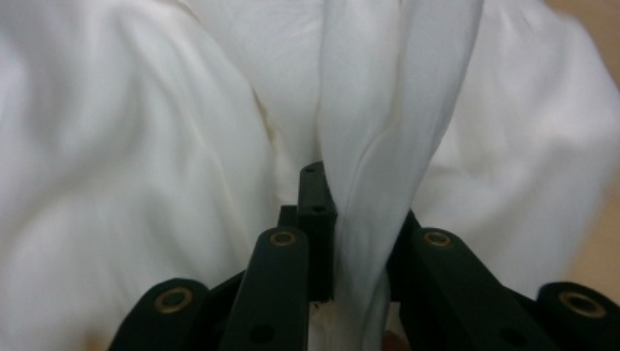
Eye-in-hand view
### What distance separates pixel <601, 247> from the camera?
155 mm, roughly.

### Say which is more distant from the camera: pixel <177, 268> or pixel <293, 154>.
Pixel <293, 154> lies farther out.

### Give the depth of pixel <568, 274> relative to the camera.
Looks like 133 mm.

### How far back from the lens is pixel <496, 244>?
Depth: 132 mm.

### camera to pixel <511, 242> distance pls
It's 133 mm away.

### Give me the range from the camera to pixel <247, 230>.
I'd say 131 mm.

